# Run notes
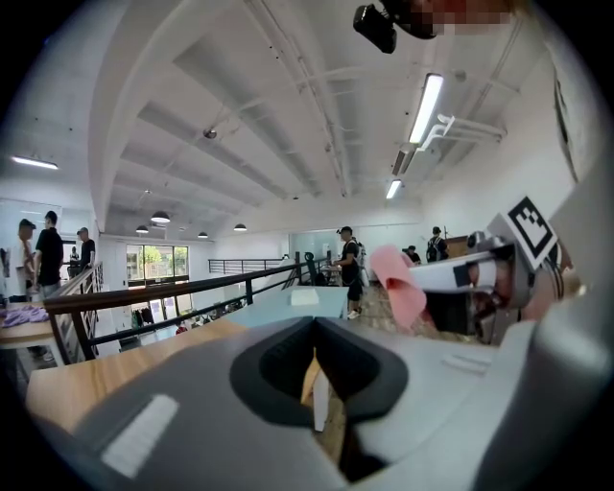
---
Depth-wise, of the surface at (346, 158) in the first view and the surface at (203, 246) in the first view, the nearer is the surface at (346, 158) in the first view.
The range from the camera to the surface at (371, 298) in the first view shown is 3.7 m.
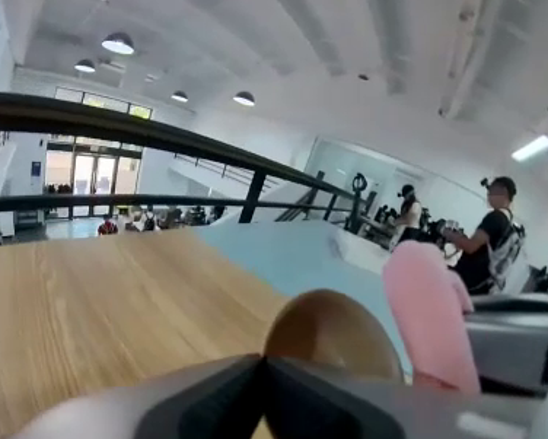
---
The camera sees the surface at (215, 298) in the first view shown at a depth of 7.1 m.
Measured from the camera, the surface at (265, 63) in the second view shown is 5.3 m away.
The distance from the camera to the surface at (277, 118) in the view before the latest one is 2.3 m.
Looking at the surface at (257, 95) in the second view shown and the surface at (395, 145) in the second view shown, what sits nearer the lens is the surface at (395, 145) in the second view shown.
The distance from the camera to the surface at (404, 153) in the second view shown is 4.8 m.
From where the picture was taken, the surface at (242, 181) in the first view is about 4.7 m away.
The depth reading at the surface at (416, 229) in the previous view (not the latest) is 5.1 m.
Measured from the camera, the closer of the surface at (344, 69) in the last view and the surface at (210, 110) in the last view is the surface at (344, 69) in the last view.
